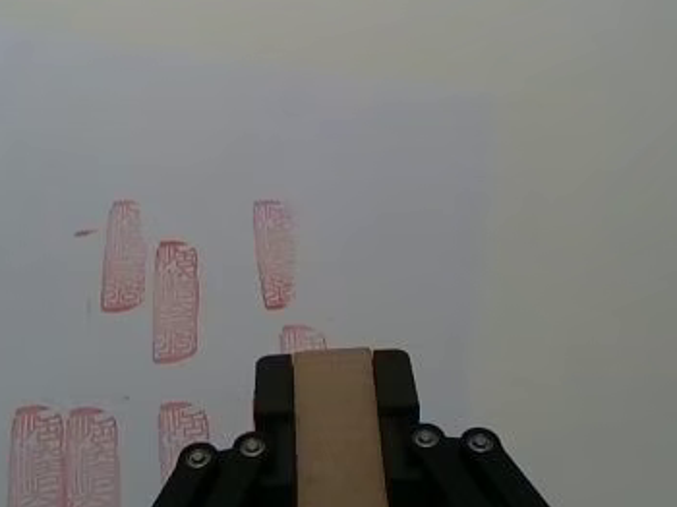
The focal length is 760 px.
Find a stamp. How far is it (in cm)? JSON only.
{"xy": [339, 442], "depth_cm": 15.2}
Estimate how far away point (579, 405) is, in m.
0.20
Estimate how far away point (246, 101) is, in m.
0.27
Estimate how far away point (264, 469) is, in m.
0.14
